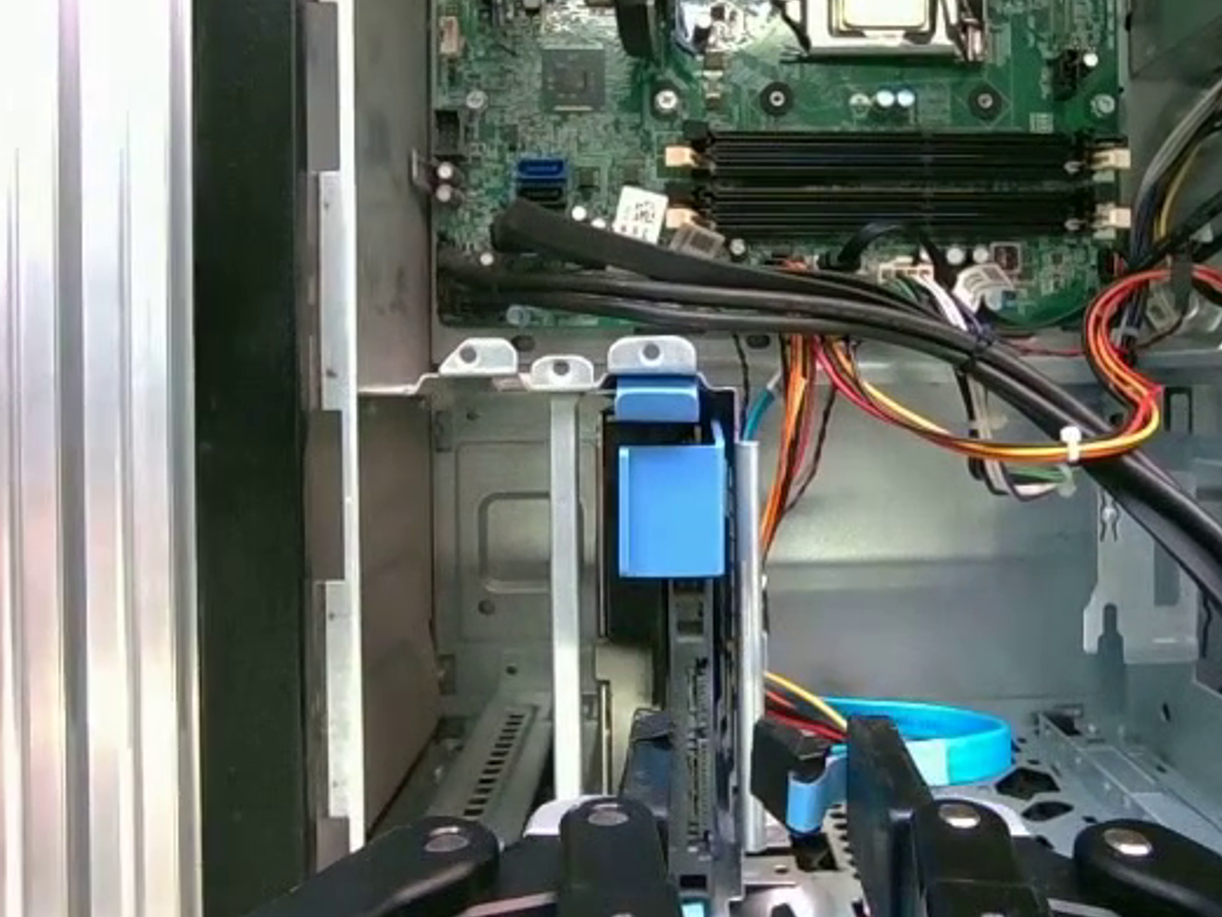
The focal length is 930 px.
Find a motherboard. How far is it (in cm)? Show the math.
Location: (740, 34)
Opposite edges: (435, 66), (1117, 66)
Span in the image = 1117 - 435 = 682 px
Actual span ≈ 24.3 cm
Distance from the camera = focal length × actual span / span in the image = 930 × 24.3 / 682 = 33.1 cm
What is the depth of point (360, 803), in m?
0.172
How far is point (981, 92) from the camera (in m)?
0.330
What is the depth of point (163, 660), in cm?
33.1
